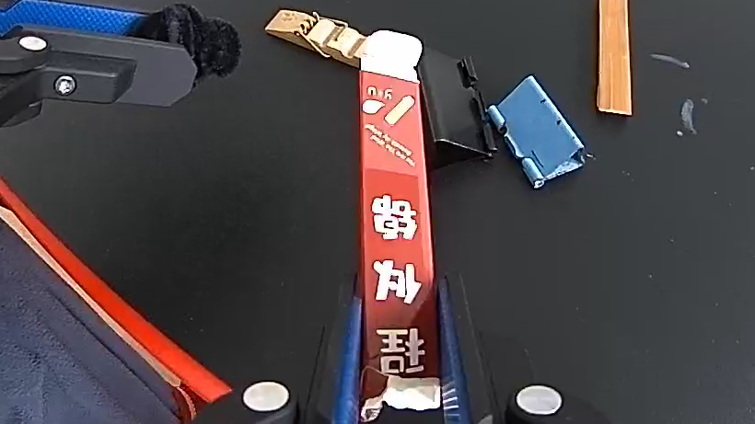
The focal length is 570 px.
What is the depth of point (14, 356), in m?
0.219
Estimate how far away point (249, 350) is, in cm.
16.3
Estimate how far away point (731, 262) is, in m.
0.159
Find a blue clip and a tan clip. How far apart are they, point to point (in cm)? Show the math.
Blue clip: at (526, 118), depth ≈ 18.4 cm
Tan clip: at (331, 39), depth ≈ 21.3 cm
Gap in the image plane ≈ 7.4 cm
Depth gap = 21.3 − 18.4 = 2.9 cm
Distance = √(gap in the image plane² + depth gap²) = √(7.4² + 2.9²) = 7.9 cm
